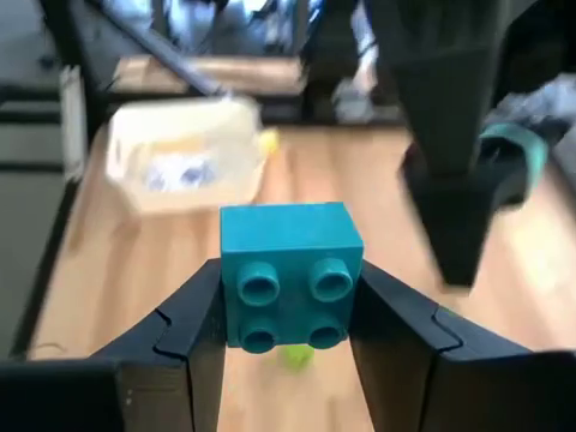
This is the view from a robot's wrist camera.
What's the camera's distance to the small teal plastic brick at (x=291, y=292)? I need it in cm. Round it. Answer in JSON.

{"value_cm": 9}

What's the z-distance of pixel (x=270, y=286) from the camera? I need it in cm. Round it. Answer in JSON.

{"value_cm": 9}

Pixel (x=543, y=27) farther than pixel (x=222, y=327) by? I need it in cm. Round it. Answer in JSON.

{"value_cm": 8}

Let me know the depth of pixel (x=299, y=371). I need it in cm. Round it. Answer in JSON.

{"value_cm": 43}

How far is pixel (x=370, y=375) from me, looking through this camera? I need it in cm. Round it. Answer in JSON.

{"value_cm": 9}

How far from the camera would you say pixel (x=22, y=72) is? I need it in cm. Round it. Answer in JSON.

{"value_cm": 199}

